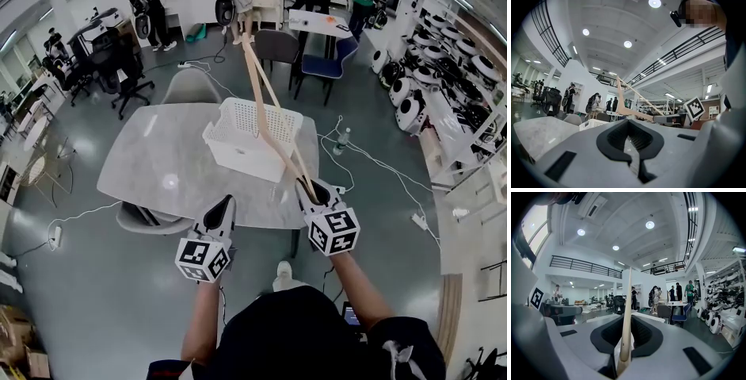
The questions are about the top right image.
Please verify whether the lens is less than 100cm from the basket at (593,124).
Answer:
Yep
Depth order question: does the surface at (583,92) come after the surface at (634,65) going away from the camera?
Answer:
Nope
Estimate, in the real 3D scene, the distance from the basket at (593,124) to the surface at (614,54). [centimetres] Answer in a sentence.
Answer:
That's roughly 589cm.
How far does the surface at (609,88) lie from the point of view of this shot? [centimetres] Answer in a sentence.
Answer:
The surface at (609,88) sits about 495cm away.
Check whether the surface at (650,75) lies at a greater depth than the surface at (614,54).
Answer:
Nope
